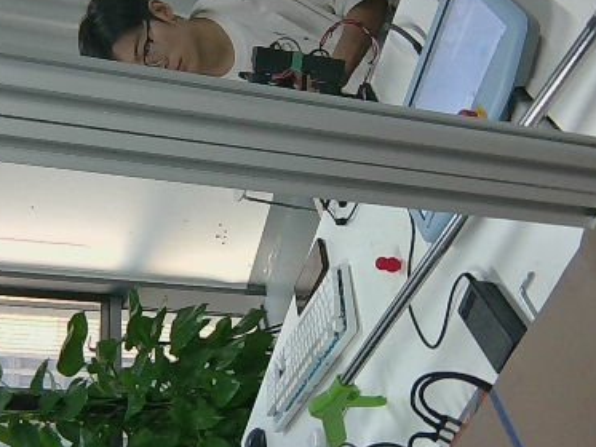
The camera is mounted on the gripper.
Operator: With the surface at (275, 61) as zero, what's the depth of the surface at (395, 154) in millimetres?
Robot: -695 mm
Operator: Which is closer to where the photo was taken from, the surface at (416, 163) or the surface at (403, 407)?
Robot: The surface at (416, 163)
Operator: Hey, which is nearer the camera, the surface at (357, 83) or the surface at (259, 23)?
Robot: The surface at (357, 83)
